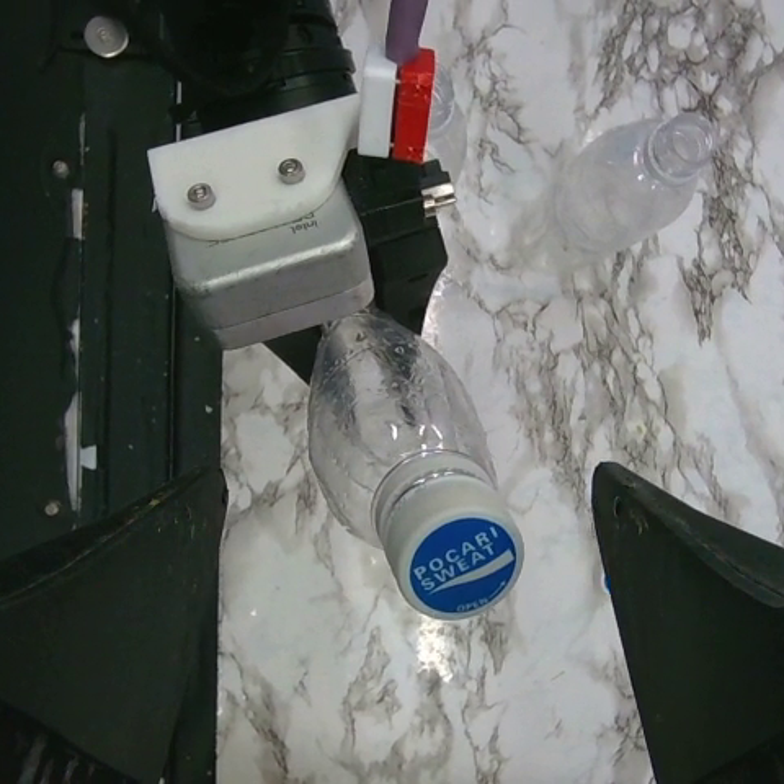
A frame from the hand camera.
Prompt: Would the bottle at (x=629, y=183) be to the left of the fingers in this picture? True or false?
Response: False.

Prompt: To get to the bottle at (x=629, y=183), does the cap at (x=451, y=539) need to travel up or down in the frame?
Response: up

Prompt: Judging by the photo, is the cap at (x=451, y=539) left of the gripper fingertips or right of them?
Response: right

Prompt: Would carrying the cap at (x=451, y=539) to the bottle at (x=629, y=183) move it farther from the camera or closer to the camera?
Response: farther

